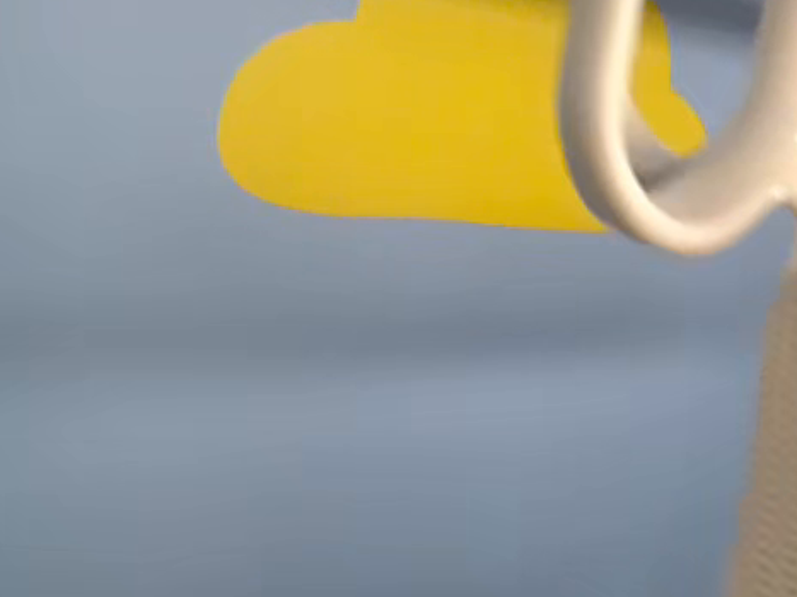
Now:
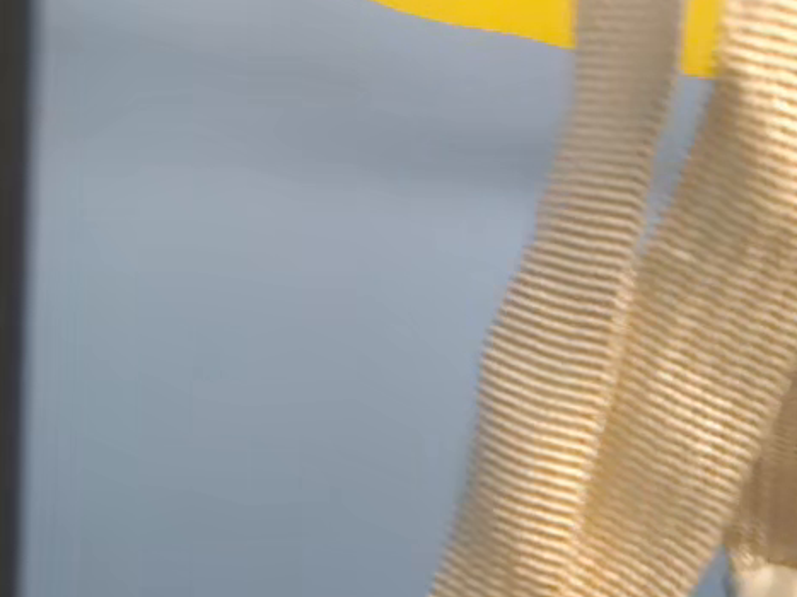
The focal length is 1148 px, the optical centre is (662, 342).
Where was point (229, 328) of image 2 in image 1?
[120, 546]
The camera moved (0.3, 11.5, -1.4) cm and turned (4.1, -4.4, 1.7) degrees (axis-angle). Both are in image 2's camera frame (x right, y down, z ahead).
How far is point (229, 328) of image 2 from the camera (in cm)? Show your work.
In image 1: (120, 546)
Lens distortion: small, but non-square pixels can throw off triangulation
Depth by eye ≈ 46.2 cm
